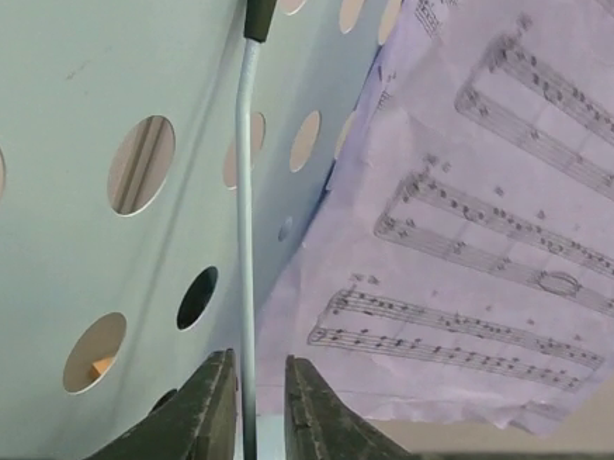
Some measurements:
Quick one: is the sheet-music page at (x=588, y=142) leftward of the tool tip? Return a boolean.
false
